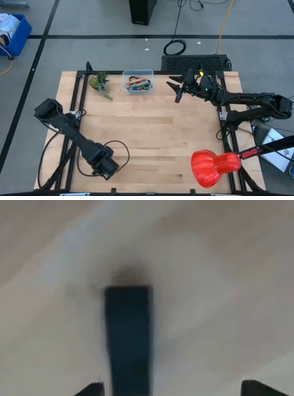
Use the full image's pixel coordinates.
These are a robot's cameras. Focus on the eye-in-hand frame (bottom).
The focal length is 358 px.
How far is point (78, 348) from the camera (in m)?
0.180
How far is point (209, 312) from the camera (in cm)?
17.3
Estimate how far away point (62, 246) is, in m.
0.146
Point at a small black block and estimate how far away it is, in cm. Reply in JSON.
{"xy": [129, 340], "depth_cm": 16.1}
